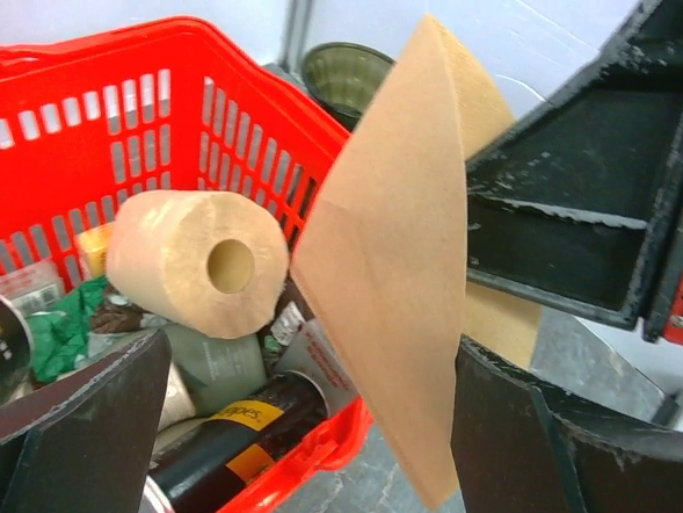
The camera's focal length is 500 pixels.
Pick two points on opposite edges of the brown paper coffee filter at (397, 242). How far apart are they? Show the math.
Physical span ≈ 7.9 cm
Endpoints: (318, 197), (537, 323)
Apparent span = √((537 - 318)² + (323 - 197)²) = 253 px
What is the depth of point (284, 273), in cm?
41.1
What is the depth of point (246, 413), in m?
0.345
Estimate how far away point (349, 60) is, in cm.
46.7
